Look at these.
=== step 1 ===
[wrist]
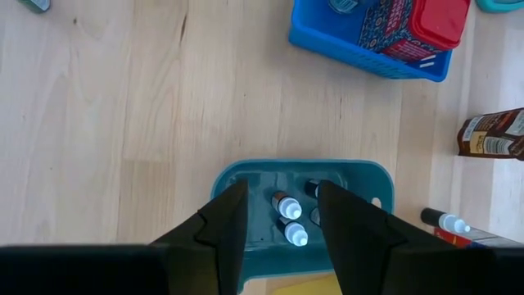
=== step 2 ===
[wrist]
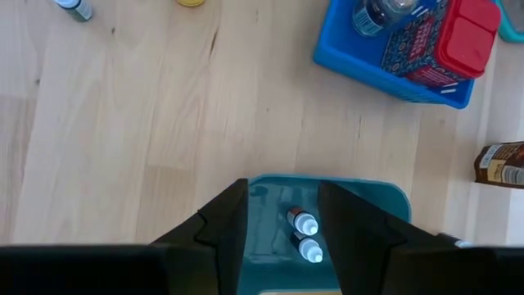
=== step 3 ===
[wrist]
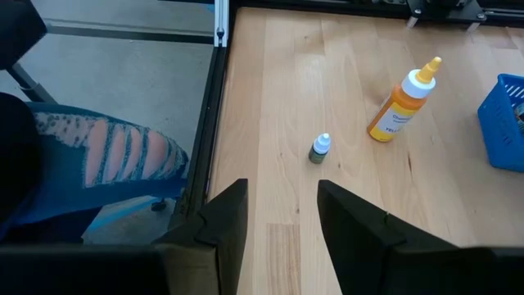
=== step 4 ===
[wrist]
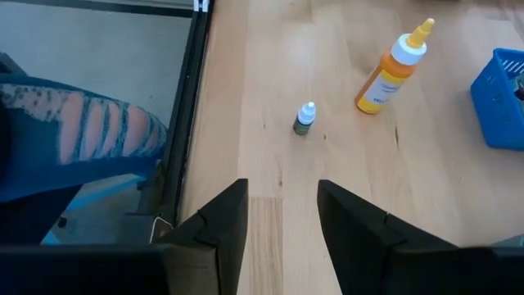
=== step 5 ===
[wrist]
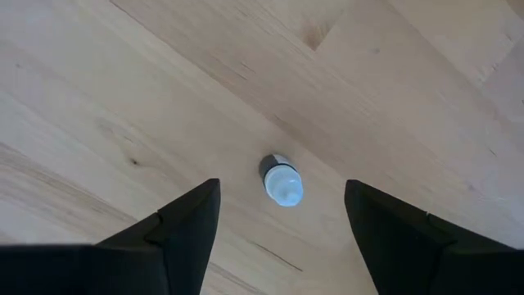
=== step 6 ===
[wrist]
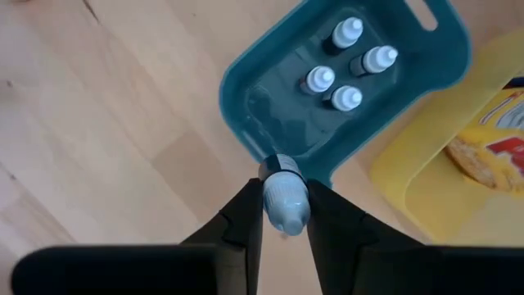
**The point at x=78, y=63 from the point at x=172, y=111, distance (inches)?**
3.3 inches

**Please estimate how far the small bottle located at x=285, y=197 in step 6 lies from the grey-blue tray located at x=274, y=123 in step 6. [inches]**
5.4 inches

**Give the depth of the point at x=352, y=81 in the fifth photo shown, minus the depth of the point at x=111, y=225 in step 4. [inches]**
-32.9 inches

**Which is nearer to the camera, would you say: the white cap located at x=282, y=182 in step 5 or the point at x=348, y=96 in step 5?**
The white cap located at x=282, y=182 in step 5

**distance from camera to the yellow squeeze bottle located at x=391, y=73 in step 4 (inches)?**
10.4 inches

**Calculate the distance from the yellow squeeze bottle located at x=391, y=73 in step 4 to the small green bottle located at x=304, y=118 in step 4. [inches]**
3.8 inches

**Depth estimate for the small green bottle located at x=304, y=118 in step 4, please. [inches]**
10.8 inches

